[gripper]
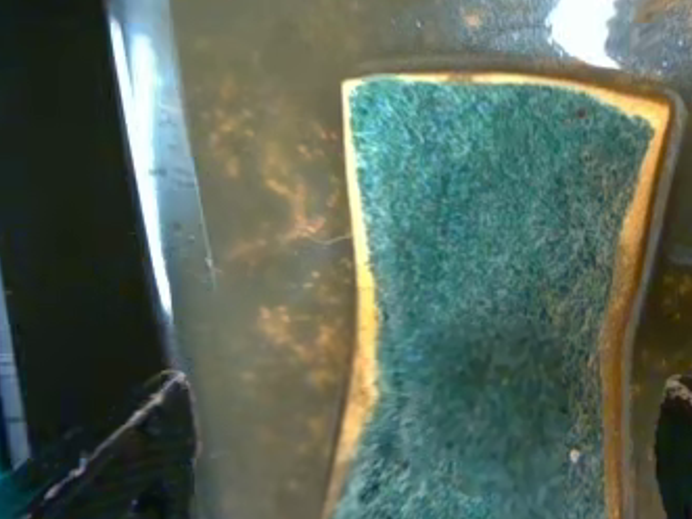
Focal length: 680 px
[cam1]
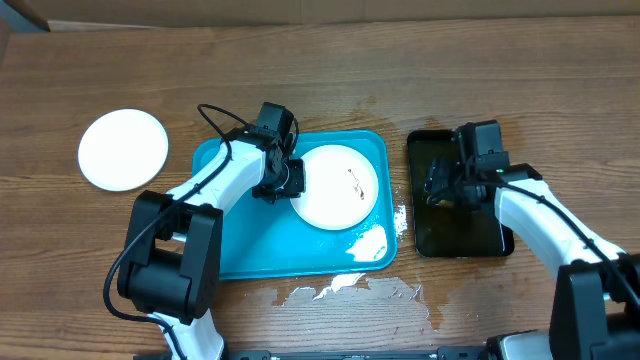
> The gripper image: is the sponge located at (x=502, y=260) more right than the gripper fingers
Yes
